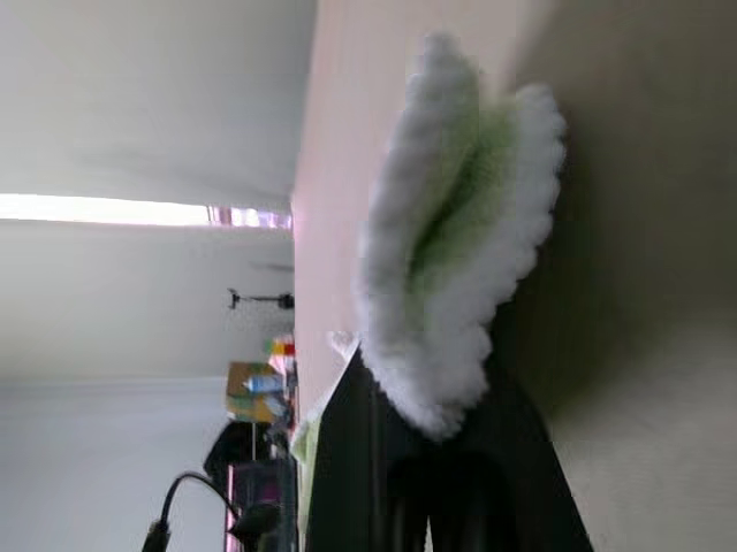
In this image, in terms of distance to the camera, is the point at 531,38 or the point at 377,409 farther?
the point at 531,38

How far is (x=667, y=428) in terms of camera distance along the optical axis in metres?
0.077

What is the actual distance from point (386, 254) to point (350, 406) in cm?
2.3

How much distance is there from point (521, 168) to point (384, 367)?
46 millimetres

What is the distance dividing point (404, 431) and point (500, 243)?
0.120 feet

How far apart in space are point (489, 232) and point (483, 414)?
3.2 cm

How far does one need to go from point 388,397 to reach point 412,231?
1.01 inches

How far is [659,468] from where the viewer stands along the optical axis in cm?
7.9

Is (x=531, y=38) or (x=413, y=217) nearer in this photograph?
(x=413, y=217)

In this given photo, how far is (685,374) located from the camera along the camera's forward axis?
0.242 ft

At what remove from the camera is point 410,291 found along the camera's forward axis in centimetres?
7.1

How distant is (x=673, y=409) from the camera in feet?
0.249

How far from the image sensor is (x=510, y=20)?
127 mm

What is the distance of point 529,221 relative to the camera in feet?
0.260

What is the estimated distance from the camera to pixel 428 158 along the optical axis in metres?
0.070

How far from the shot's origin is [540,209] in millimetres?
80

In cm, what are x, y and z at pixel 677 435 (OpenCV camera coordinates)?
(5.3, 2.7, 7.6)

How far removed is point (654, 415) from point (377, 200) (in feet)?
0.202

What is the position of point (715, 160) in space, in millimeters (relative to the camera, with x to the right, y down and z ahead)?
(56, -18, 71)

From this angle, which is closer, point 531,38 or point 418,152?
point 418,152

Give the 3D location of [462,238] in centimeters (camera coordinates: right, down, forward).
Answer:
(1.7, -0.6, 7.8)
